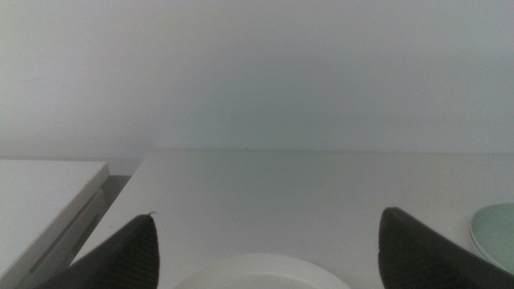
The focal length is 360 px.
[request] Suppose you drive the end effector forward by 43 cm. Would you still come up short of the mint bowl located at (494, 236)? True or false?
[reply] false
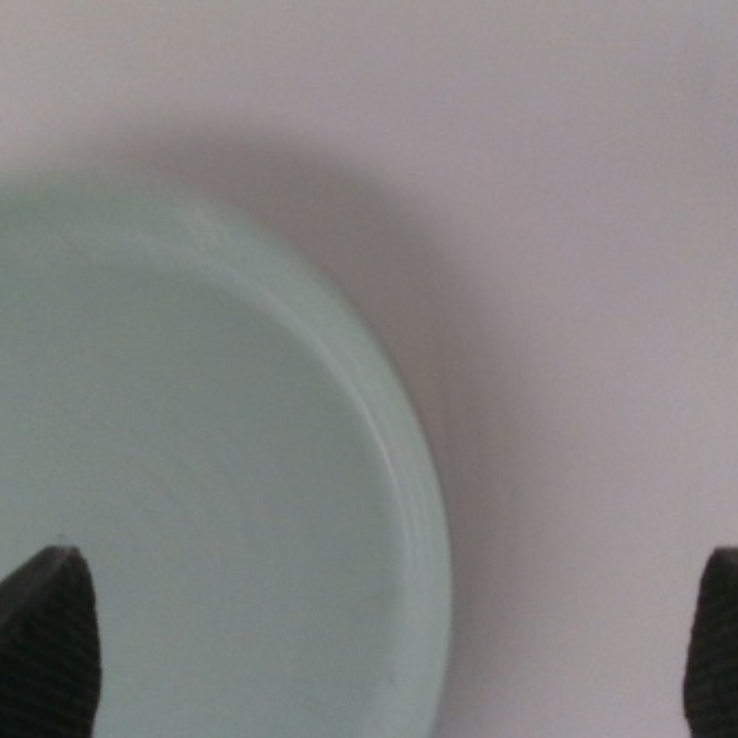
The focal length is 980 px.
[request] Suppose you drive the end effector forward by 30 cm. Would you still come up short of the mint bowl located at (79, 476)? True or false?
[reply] false
